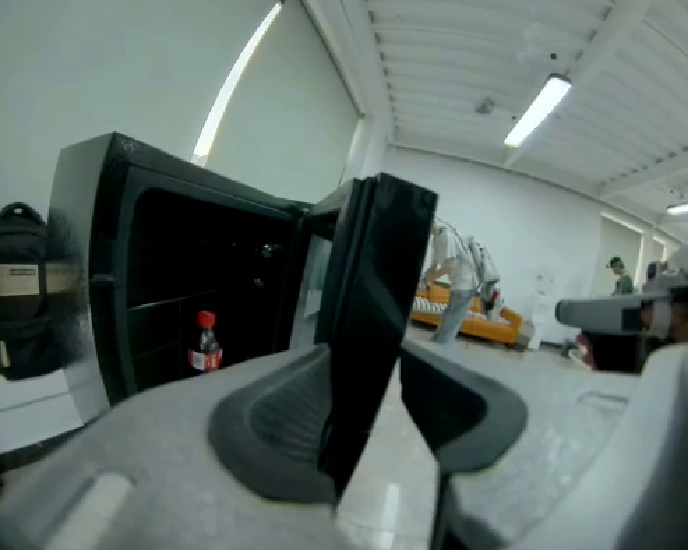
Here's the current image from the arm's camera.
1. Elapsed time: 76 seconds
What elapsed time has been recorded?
76 seconds
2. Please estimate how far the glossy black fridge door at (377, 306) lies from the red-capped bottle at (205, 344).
roughly 35 cm
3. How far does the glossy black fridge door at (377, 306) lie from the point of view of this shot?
It's about 11 cm away.
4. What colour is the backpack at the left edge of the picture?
The backpack is black.
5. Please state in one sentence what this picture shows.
The picture shows a gripper at the open door of a small black fridge containing a bottle, with people in a bright room behind it.
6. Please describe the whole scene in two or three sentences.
A gripper with dark fingers is positioned at the open door of a small black fridge, inside which a bottle of dark drink is standing. To the left is a black backpack, and to the right the room opens up, with people and an orange piece of furniture in the background. The room has pale walls and a white ceiling with bright strip lights.
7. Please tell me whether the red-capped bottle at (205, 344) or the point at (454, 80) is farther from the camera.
That would be the point at (454, 80).
